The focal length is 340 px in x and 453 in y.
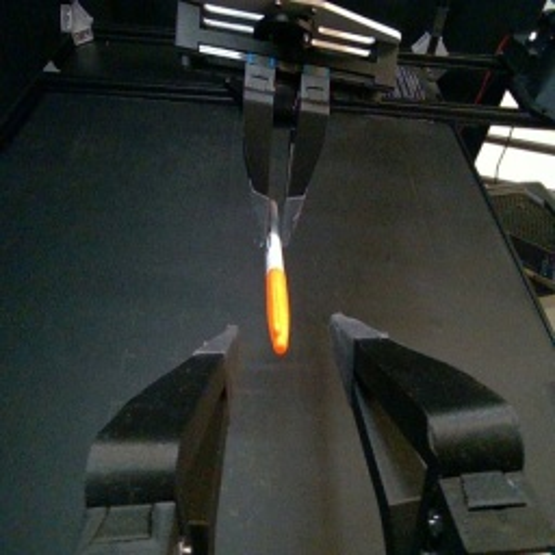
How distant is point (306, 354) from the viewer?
35.9cm

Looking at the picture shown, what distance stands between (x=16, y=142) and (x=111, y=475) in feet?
1.957

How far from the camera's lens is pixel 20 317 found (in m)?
0.355

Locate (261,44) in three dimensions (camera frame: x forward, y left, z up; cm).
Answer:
(22.1, 1.0, 11.6)

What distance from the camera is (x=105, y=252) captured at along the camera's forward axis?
1.334 feet

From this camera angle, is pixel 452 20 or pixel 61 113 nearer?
pixel 61 113

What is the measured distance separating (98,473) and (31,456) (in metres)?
0.302

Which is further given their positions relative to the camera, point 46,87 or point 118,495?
point 46,87

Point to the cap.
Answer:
(278, 304)

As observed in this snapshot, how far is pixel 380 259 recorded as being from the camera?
43.6 cm

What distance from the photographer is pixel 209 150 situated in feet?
1.716

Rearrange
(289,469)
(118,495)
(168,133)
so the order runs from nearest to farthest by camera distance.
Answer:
1. (118,495)
2. (289,469)
3. (168,133)

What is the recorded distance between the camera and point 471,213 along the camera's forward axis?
0.498 metres

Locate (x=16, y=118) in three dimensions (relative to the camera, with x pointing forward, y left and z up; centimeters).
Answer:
(51.6, 40.1, 18.8)

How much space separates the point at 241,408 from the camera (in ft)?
1.062

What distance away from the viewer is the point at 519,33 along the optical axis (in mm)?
730

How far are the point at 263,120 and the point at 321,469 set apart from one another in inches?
8.85

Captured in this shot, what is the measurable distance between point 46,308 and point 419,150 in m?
0.562
